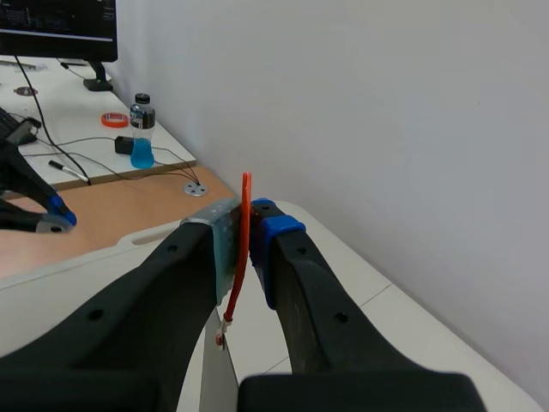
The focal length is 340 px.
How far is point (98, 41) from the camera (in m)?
1.20
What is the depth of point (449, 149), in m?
0.56
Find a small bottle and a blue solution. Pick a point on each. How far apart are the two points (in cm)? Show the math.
Small bottle: pixel (141, 112), depth: about 93.5 cm
Blue solution: pixel (141, 154), depth: about 102.5 cm
Offset in the image plane: about 11.1 cm
Depth offset = 102.5 - 93.5 = 9.0 cm
Straight-line distance = sqrt(offset in the image plane^2 + depth offset^2) = sqrt(11.1^2 + 9.0^2) = 14.3 cm
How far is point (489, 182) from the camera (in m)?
0.53
